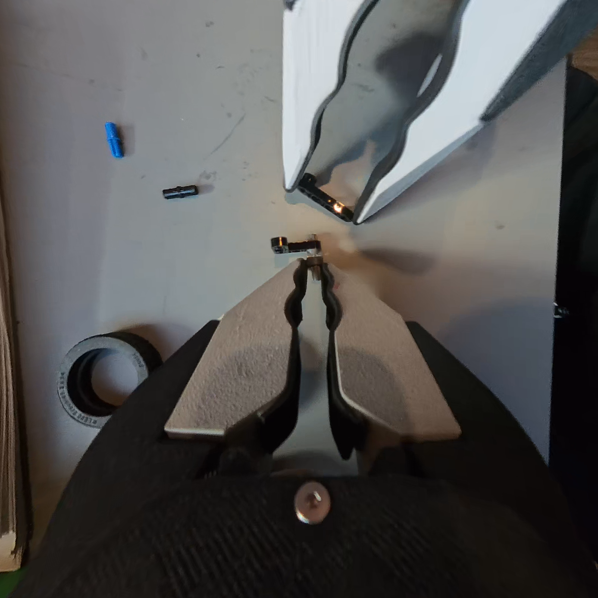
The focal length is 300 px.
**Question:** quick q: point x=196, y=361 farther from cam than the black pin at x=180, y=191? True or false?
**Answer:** false

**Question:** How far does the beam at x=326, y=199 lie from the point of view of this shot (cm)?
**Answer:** 14.6 cm

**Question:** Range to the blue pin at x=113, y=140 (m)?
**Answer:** 0.151 m

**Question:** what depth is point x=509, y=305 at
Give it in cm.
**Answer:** 15.1 cm

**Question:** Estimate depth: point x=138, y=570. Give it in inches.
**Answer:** 1.8 in

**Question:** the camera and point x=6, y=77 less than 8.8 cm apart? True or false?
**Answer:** false

